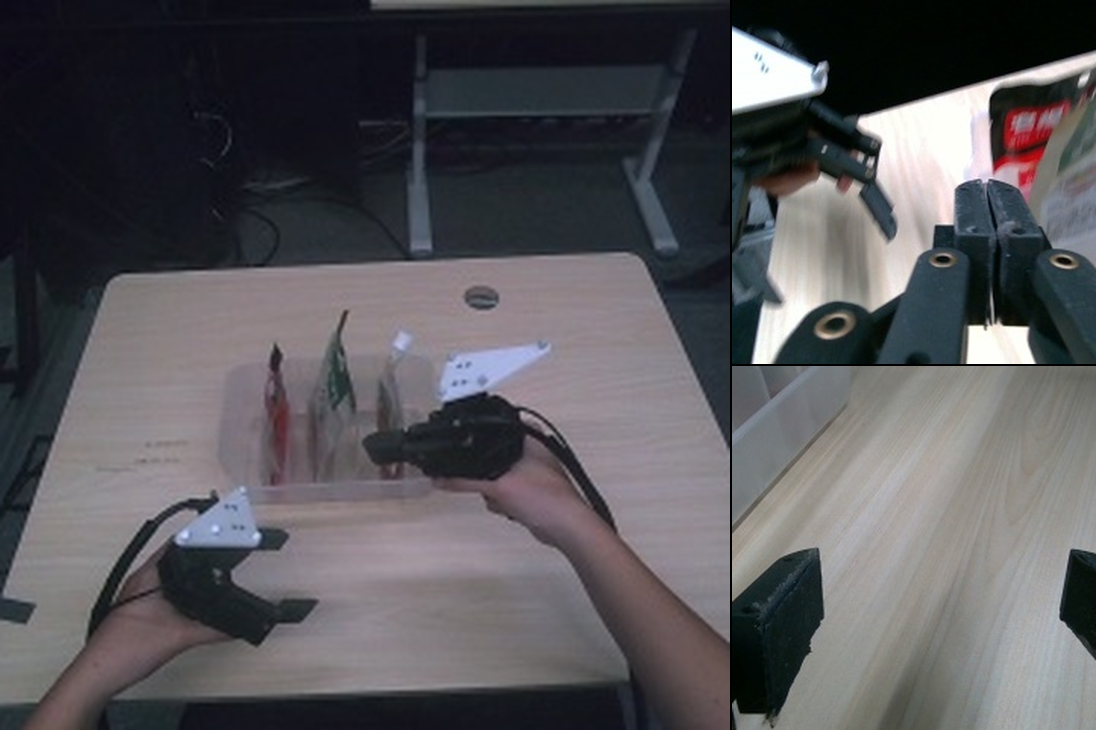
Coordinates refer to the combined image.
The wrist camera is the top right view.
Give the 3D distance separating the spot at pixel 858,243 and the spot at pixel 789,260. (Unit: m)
Around 0.065 metres
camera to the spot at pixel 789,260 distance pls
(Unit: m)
Around 0.317 metres
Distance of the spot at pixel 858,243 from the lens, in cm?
Around 31.3 centimetres
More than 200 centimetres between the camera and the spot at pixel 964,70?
No
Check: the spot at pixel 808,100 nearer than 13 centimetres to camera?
No
